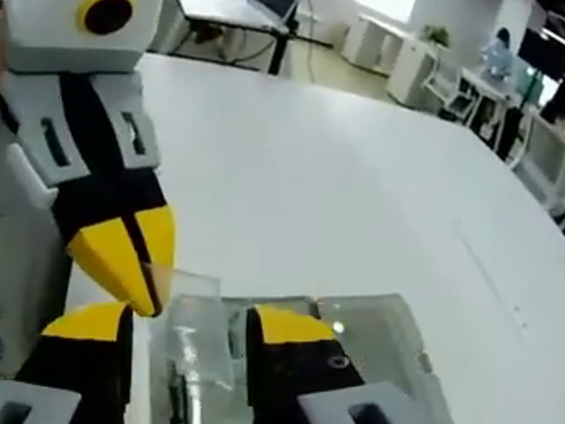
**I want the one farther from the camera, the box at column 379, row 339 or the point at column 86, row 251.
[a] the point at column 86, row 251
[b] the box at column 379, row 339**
b

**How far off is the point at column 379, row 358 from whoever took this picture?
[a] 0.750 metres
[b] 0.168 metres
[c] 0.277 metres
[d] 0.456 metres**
c

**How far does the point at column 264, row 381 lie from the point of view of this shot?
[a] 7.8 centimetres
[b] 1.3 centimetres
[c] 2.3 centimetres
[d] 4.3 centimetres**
a

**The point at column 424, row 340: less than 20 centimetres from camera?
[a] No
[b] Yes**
a

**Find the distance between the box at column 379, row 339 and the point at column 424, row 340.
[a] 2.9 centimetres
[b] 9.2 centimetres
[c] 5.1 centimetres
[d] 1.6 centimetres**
b

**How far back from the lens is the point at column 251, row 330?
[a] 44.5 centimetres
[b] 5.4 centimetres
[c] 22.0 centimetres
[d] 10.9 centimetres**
d

